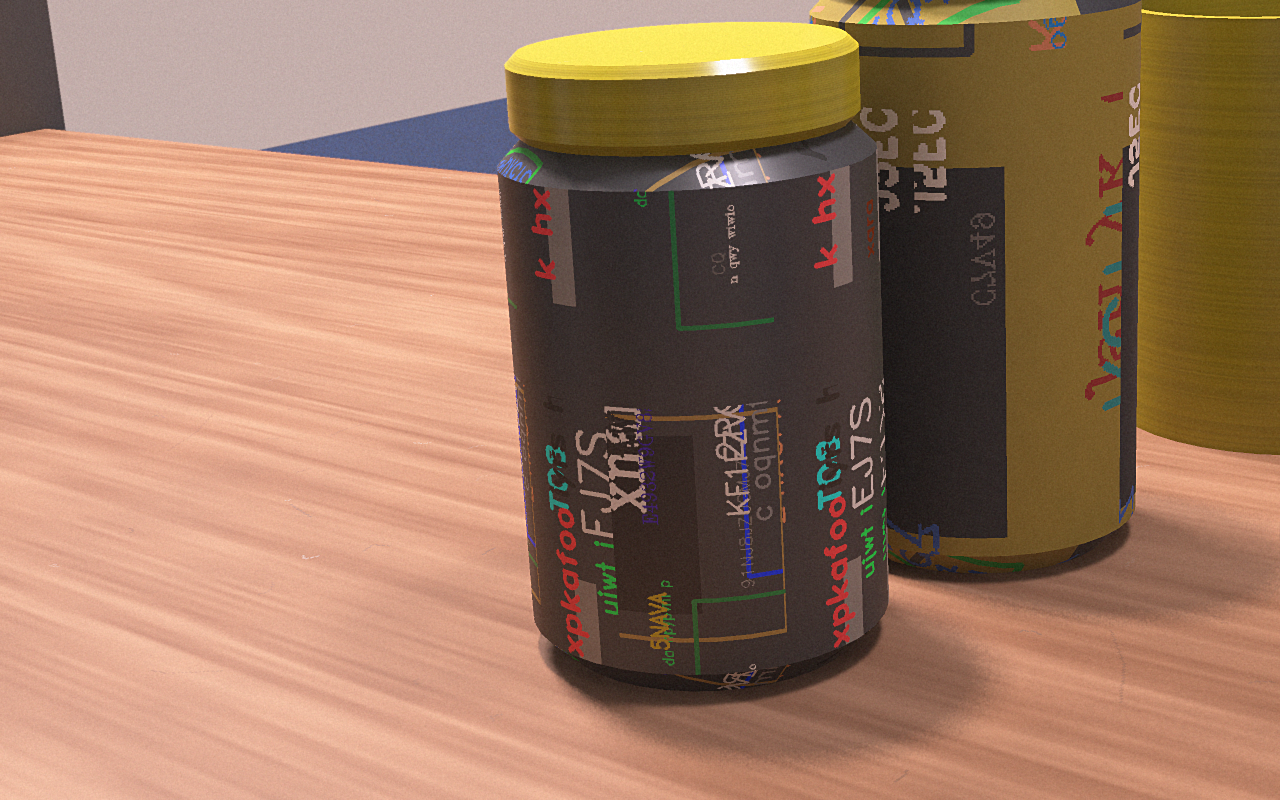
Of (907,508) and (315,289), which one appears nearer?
(907,508)

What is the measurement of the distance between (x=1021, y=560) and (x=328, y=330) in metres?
0.293

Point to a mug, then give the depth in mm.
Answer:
[1210, 224], 456 mm

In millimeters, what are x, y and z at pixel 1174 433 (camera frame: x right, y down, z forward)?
(127, 8, 477)

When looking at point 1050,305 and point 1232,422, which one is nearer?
point 1050,305

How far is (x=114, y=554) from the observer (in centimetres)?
44.7

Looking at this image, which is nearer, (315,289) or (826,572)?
(826,572)

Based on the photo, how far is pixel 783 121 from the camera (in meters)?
0.332

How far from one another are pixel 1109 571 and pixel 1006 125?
0.309ft

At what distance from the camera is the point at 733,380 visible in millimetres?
338

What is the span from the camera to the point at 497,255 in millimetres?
721

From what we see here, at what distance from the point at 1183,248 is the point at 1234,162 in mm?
24

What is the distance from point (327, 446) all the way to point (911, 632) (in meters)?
0.191

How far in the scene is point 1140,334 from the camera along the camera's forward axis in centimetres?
48.2

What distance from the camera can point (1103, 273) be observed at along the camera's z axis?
0.389 meters

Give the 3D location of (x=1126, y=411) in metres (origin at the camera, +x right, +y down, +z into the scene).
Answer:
(0.098, 0.002, 0.405)

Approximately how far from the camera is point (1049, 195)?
37.8 centimetres

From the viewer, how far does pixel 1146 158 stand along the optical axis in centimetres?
46.8
